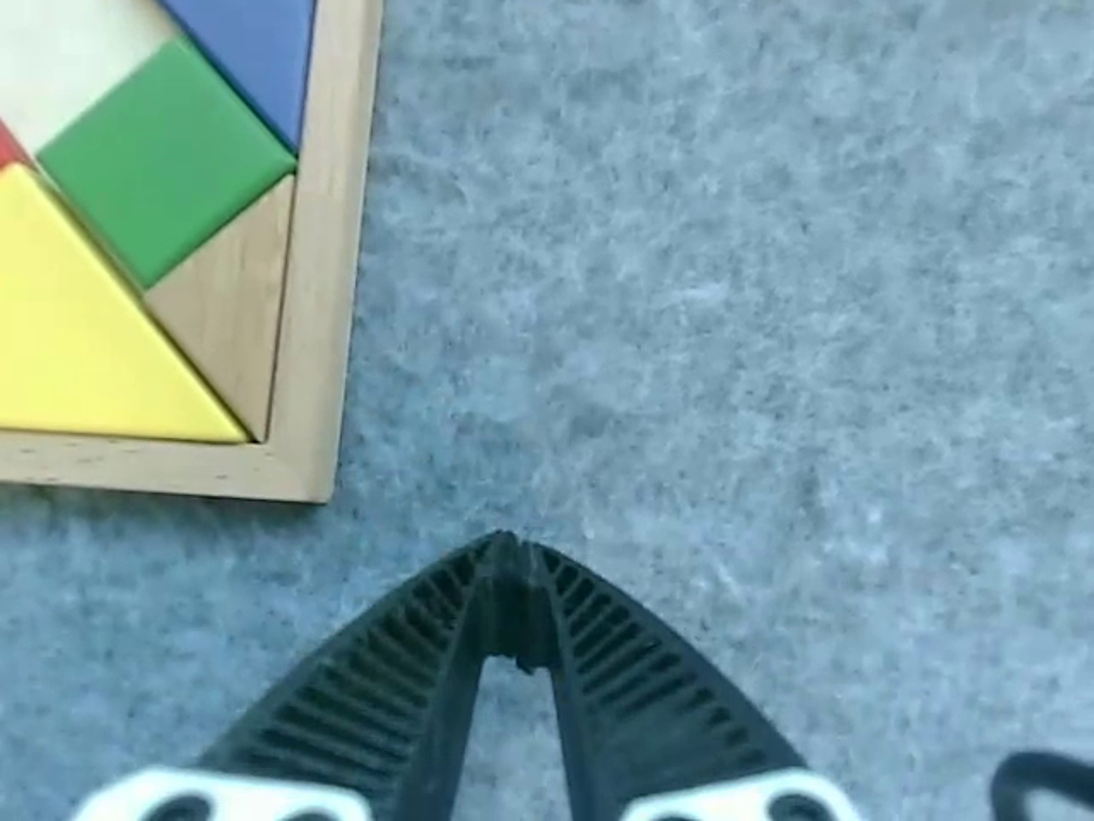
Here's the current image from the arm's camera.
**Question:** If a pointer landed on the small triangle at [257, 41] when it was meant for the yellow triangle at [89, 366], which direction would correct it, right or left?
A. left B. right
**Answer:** A

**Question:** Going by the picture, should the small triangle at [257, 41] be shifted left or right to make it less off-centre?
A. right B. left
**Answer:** A

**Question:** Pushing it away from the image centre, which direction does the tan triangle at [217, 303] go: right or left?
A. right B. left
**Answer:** B

